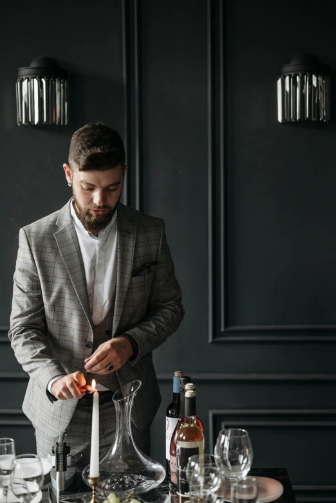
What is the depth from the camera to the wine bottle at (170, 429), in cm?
165.9
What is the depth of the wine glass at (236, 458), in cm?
140.6
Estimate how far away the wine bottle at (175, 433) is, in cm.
161.4
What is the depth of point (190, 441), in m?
1.45
